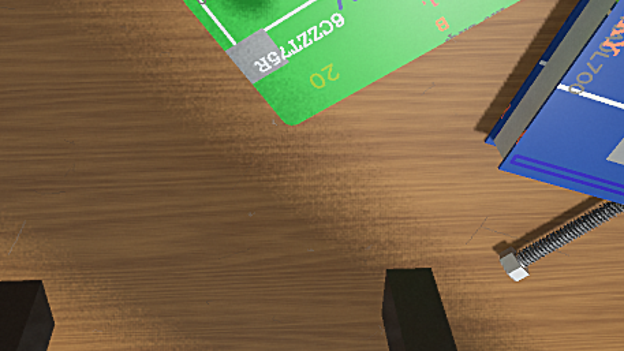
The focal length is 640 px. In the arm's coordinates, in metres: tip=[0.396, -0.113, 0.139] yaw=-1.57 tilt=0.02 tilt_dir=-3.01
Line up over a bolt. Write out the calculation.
Bolt: at (556, 239)
Going straight down, the gripper lands at: (226, 82)
Error right in the picture ~ 0.107 m
Error up in the picture ~ -0.063 m
Picture right, in the arm's axes = (cos(yaw), sin(yaw)) = (cos(-1.57), sin(-1.57)) = (0.001, -1.000)
Picture up, in the arm's axes = (-sin(yaw), cos(yaw)) = (1.000, 0.001)
Move = error right * picture right + error up * picture up = 0.107 * (0.001, -1.000) + (-0.063) * (1.000, 0.001) = (-0.063, -0.107) m
Goal = tip + move = (0.396, -0.113) + (-0.063, -0.107) = (0.333, -0.220) m
Distance to move = sqrt((-0.063)**2 + (-0.107)**2) = 0.124 m
Lined up before the move (within 0.02 m)? 0.124 >= 0.02, so no
